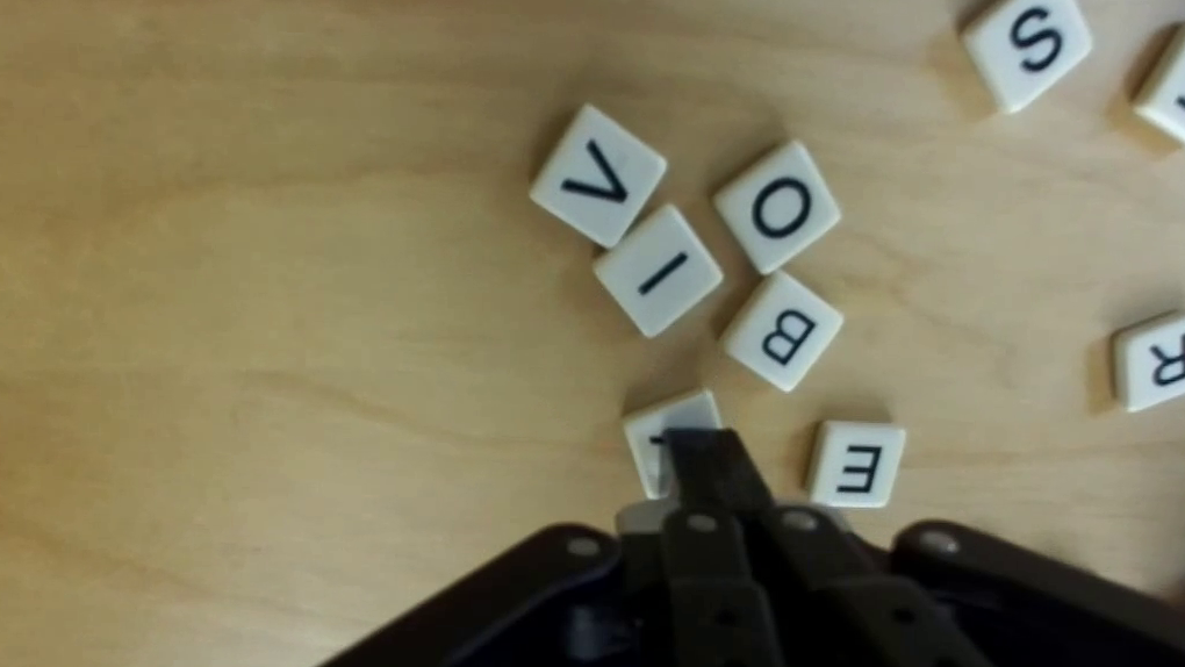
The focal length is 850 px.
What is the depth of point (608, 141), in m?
0.146
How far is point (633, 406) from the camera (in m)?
0.170
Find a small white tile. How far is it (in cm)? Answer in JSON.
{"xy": [1029, 41], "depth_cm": 15.4}
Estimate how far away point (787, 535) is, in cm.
12.5
